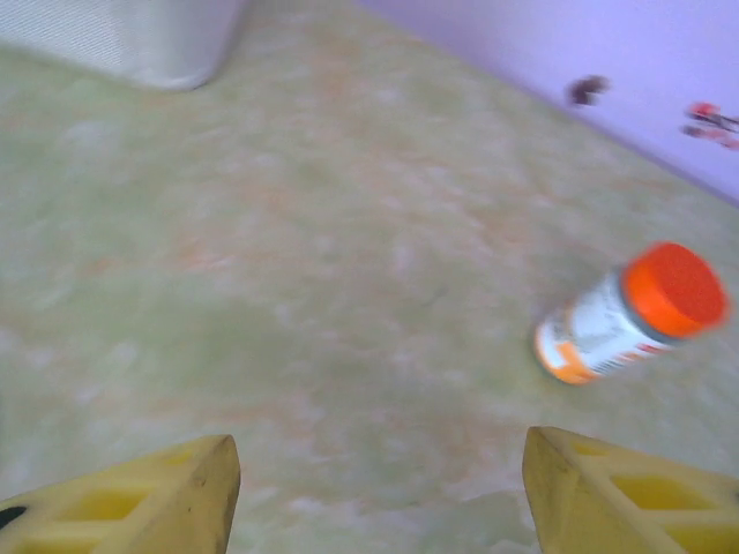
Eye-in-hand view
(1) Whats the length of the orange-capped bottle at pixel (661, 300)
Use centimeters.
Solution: 11.5 cm.
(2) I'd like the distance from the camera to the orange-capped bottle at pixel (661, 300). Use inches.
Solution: 9.2 in.
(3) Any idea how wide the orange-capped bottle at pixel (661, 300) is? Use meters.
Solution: 0.052 m.
